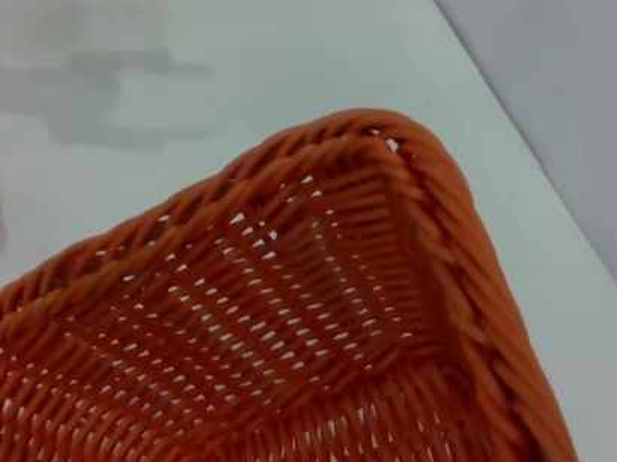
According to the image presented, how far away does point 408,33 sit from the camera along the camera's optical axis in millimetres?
670

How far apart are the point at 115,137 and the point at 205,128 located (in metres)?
0.05

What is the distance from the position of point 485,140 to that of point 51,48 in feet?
0.94

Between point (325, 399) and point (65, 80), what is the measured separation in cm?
30.2

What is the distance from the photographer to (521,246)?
1.688 feet

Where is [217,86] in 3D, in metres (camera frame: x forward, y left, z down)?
(0.597, 0.059, -0.094)

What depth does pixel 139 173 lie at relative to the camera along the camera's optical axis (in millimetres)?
524

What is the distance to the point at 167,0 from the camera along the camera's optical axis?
0.67 metres

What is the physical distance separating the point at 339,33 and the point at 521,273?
9.85 inches

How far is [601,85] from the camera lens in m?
0.49

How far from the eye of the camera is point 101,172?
52.2 cm

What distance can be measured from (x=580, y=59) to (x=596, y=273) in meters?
0.12

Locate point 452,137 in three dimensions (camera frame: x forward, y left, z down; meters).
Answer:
(0.582, -0.092, -0.060)

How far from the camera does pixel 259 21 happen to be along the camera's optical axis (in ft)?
2.17

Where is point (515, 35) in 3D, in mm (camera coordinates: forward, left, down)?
(582, -133, -125)

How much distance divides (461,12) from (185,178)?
0.26 m

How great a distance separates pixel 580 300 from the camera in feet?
1.60

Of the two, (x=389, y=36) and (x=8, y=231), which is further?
(x=389, y=36)

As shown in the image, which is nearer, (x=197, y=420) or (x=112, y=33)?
(x=197, y=420)

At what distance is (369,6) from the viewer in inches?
27.33
